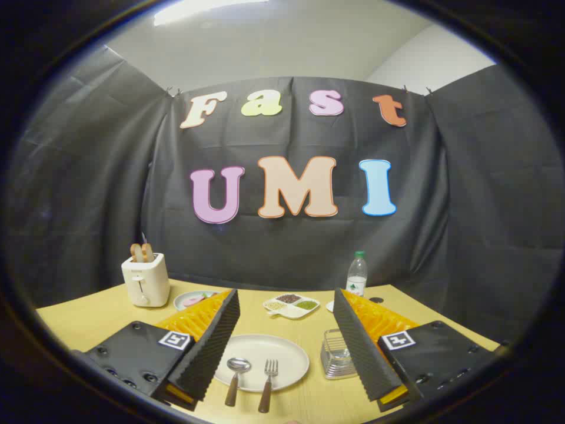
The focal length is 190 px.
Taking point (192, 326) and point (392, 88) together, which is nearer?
point (192, 326)

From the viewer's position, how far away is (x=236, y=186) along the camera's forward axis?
86.0 cm

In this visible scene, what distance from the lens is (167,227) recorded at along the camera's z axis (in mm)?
886

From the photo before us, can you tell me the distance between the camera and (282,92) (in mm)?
861

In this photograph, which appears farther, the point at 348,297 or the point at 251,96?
the point at 251,96

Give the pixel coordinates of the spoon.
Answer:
[235,380]

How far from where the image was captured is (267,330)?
0.439m

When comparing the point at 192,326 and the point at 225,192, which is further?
the point at 225,192

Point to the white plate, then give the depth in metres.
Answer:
(288,359), 0.291 metres

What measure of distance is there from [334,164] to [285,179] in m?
0.236

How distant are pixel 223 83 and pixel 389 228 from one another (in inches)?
53.01

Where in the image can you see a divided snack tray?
(291,305)

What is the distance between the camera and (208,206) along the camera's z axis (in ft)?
2.856

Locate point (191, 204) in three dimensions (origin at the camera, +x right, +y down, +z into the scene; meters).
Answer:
(-0.449, -0.048, 0.879)

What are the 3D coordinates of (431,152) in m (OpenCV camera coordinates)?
(0.781, -0.379, 0.754)

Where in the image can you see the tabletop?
(87, 321)

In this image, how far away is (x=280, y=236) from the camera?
836 mm

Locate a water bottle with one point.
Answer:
(356, 275)

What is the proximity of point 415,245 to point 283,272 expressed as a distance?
673mm

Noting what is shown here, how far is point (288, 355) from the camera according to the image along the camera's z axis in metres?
0.304

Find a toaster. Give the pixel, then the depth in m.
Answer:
[145, 281], 0.457 m

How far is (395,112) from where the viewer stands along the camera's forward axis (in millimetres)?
804

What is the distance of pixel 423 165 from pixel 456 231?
1.438 ft
